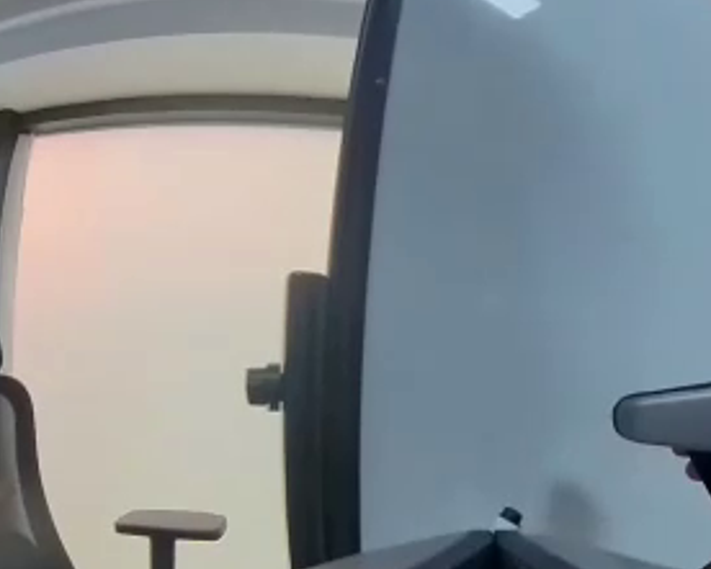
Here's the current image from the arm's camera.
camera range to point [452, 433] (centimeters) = 21.9
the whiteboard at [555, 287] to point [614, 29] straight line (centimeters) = 27.4
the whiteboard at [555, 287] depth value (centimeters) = 24.8
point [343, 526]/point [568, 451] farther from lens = point [568, 451]
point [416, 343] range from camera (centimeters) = 21.9
